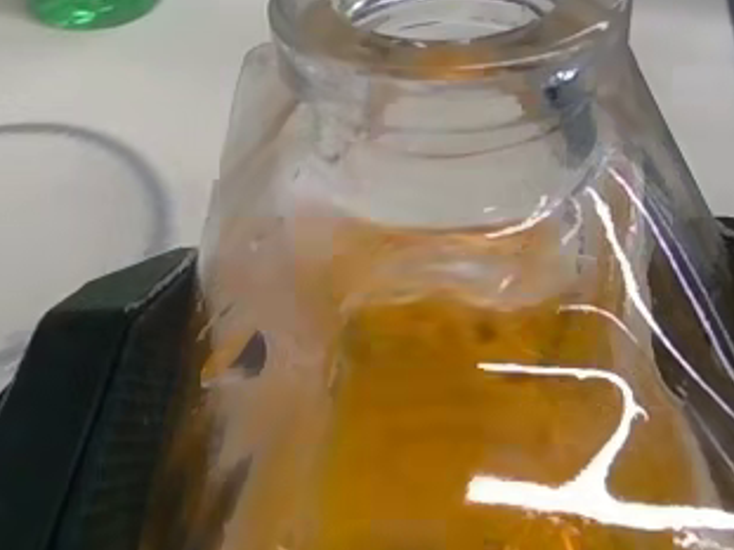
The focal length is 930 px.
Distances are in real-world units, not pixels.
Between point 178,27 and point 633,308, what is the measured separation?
0.36 metres

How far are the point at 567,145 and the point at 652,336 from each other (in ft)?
0.07

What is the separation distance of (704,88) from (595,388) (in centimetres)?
33.5

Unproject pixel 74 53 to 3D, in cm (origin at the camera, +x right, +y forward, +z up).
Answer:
(-12.5, 38.9, 9.5)

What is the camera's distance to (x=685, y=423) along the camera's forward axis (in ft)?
0.25

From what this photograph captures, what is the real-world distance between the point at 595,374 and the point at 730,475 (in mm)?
13

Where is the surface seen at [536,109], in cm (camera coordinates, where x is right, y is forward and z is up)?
(1.6, 8.9, 1.6)

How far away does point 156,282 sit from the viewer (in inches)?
3.46

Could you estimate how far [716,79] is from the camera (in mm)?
385

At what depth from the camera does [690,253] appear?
0.293ft

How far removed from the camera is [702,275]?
0.09 metres

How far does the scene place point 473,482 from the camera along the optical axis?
3.01 inches

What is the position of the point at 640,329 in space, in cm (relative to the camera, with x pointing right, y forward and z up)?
(2.4, 8.2, -0.5)

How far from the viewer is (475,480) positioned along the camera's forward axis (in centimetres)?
7.6

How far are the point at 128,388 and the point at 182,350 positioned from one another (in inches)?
0.51

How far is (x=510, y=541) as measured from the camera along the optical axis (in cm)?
7.4

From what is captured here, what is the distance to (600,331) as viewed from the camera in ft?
0.27

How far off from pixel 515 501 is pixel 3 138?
6.35 inches
